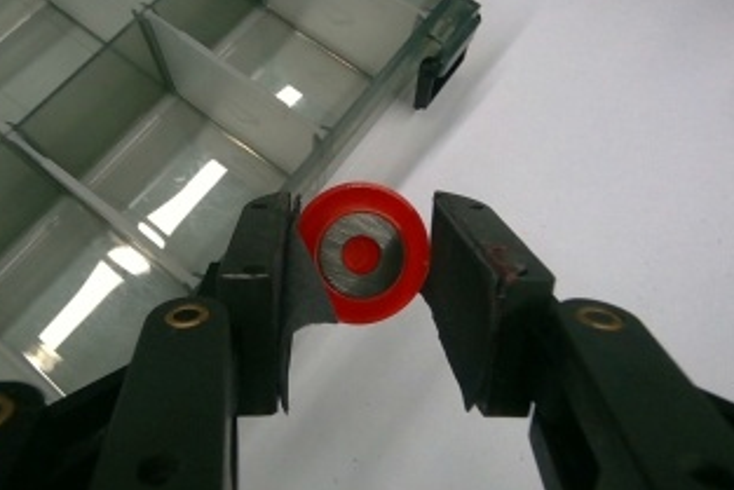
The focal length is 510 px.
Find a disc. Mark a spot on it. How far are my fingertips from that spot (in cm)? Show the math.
Where the fingertips would meet: pixel (355, 245), depth ≈ 11.4 cm
Disc: pixel (362, 228), depth ≈ 9.6 cm
Forward = object depth − fingertip depth = 9.6 − 11.4 = -1.8 cm
Right of the fingertips ≈ 0.0 cm
Down from the fingertips ≈ -0.4 cm
Total distance = √(forward² + right² + down²) = √((-1.8)² + 0.0² + (-0.4)²) = 1.8 cm
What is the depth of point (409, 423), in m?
0.148
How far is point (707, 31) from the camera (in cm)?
20.1
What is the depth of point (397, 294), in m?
0.094
